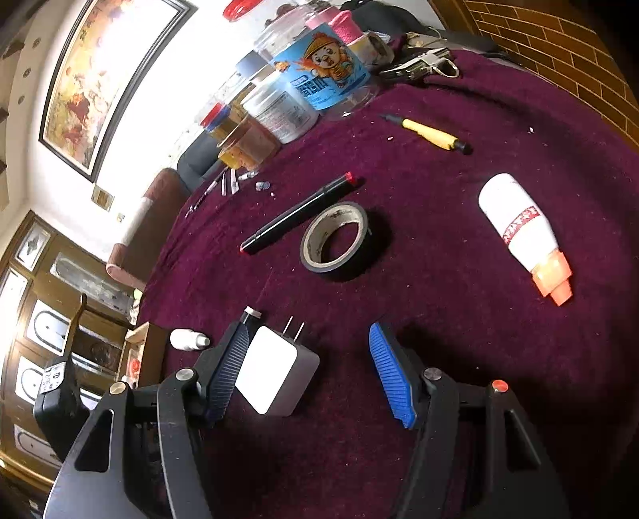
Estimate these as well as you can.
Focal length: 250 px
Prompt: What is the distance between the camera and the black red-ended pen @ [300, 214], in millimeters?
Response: 235mm.

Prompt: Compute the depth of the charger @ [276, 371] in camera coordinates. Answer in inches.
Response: 5.5in.

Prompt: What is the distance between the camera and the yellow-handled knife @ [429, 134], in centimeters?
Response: 16.8cm.

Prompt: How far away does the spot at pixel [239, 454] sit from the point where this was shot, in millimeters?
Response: 149mm.

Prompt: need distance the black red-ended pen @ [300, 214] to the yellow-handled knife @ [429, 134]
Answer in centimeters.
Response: 14.2cm.

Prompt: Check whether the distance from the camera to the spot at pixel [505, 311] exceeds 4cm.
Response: Yep.

